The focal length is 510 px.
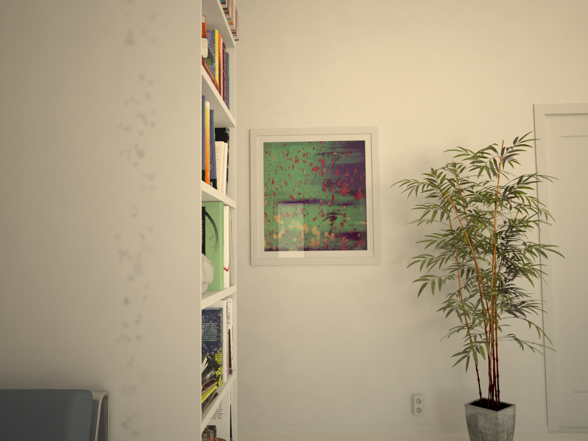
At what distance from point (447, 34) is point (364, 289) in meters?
1.73

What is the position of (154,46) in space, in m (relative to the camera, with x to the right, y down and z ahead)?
(-0.42, -0.52, 1.55)

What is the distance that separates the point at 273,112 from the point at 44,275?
2.07 m

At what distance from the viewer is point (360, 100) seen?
129 inches

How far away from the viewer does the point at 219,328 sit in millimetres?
1896

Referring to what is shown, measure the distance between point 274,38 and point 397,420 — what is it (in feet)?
8.36

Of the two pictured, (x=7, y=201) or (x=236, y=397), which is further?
(x=236, y=397)

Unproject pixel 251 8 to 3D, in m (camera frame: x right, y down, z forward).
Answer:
(-0.28, -1.37, 3.35)

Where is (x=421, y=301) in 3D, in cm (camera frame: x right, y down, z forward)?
(80, 53, 318)

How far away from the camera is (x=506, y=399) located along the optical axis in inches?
123

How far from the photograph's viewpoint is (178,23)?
1547 millimetres

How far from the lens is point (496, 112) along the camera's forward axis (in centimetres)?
325

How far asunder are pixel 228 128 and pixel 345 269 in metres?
1.38

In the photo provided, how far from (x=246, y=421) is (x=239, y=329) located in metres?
0.56

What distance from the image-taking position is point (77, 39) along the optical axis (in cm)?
156

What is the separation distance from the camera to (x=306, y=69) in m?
3.31

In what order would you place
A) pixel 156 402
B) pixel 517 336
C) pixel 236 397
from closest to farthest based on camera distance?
pixel 156 402
pixel 236 397
pixel 517 336

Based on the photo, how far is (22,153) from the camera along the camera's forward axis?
1.54 meters

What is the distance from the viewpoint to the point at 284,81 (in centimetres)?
331

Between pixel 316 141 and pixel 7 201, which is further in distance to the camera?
pixel 316 141

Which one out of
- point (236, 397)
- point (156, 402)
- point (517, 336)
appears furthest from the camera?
point (517, 336)

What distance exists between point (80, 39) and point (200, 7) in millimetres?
380
